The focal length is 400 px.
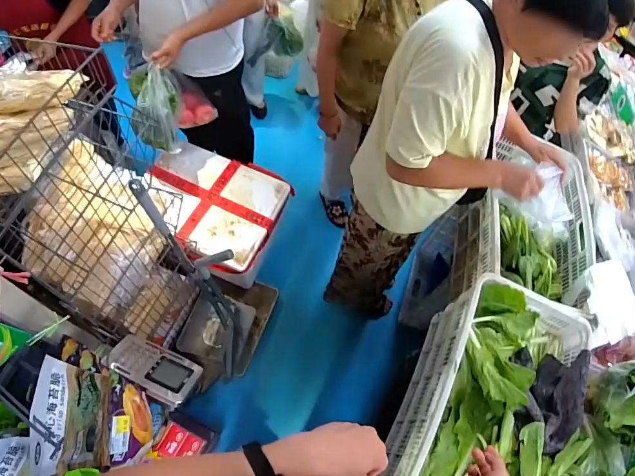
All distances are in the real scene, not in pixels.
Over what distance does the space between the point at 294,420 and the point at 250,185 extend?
1005 mm

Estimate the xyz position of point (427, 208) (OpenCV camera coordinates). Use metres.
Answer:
(0.300, -0.075, 1.039)

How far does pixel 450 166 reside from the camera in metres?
0.81

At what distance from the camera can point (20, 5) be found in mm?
938

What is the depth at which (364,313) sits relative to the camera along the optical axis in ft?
5.73

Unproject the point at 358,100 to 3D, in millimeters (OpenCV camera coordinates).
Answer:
(152, -454, 1280)

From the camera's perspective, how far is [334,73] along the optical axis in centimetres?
118.0

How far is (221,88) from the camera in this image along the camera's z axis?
1.34 m

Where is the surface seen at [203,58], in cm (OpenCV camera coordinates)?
(-34.0, -57.8, 114.0)

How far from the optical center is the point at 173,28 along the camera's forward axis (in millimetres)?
1029

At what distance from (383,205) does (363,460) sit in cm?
72.6

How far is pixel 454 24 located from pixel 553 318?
2.548 ft

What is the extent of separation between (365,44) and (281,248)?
1.04 metres

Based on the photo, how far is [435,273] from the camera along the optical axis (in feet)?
6.35

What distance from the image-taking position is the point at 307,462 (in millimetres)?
409

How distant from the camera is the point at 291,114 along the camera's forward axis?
2394 mm
